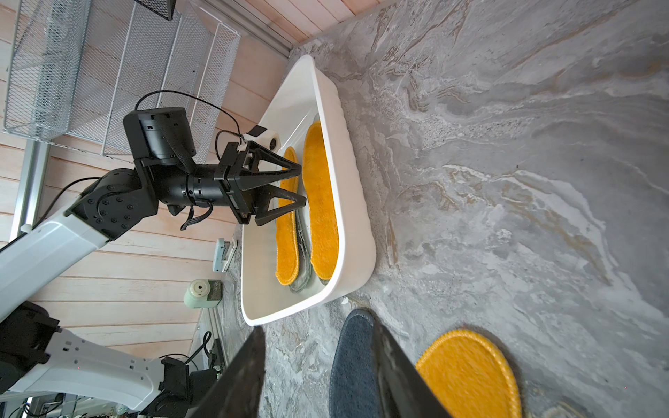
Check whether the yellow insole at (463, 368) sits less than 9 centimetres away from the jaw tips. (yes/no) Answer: no
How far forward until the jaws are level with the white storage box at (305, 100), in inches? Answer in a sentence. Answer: Only counting the approach direction, the white storage box at (305, 100) is forward of the fingertip plane by 15.6 inches.
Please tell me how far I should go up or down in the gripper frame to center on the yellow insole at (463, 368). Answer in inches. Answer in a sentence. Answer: In the gripper's own frame, the vertical correction needed to align with the yellow insole at (463, 368) is 3.7 inches down.
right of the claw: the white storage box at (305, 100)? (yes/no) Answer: no
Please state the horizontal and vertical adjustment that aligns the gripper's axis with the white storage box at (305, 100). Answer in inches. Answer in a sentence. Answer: The alignment correction needed for the white storage box at (305, 100) in the gripper's frame is 1.3 inches left and 2.3 inches up.
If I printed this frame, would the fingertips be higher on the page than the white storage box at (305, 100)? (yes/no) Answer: No.
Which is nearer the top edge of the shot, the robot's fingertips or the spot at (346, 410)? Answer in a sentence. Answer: The robot's fingertips are nearer the top of the shot than the spot at (346, 410).
